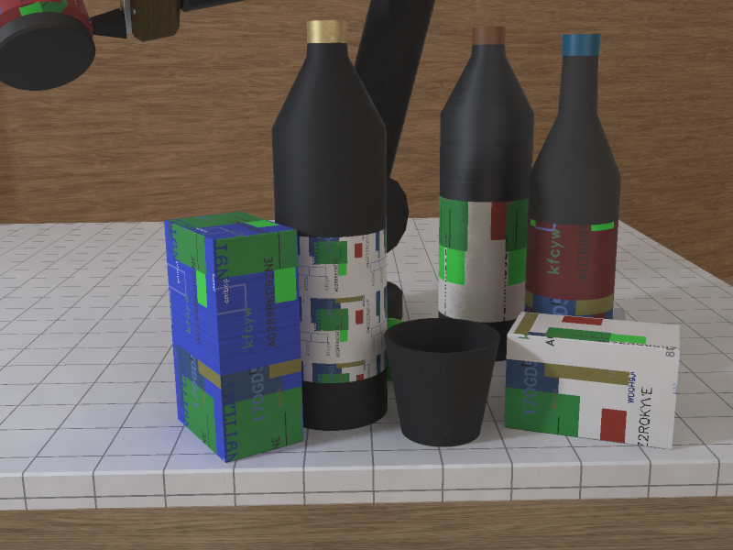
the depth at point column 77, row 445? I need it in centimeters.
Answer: 64.9 cm
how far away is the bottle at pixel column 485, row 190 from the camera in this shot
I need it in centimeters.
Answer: 77.9 cm
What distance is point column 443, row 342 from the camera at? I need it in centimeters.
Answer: 69.2 cm
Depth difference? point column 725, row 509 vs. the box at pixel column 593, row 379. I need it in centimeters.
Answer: 169.6 cm
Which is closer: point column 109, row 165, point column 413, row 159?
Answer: point column 109, row 165
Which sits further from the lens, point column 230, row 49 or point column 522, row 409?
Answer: point column 230, row 49
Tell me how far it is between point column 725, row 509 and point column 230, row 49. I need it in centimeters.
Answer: 230.8 cm
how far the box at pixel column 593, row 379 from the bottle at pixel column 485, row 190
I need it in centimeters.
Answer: 21.9 cm
